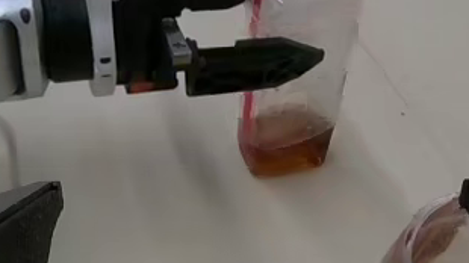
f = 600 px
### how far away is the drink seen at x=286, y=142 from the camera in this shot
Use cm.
36.4 cm.

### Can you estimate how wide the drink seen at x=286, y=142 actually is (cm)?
5.8 cm.

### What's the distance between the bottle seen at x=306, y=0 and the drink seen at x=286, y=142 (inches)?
3.8 in.

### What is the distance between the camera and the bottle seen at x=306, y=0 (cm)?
29.9 cm.

